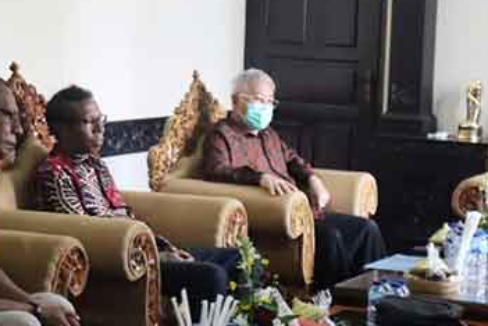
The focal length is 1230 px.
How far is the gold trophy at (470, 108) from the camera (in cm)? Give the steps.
Edges: (471, 82), (468, 141)
Actual span ~ 33.1 cm
Span in the image = sqrt((471 - 468)**2 + (141 - 82)**2) = 59 px
Depth = focal length * actual span / span in the image = 1230 * 33.1 / 59 = 690.1 cm
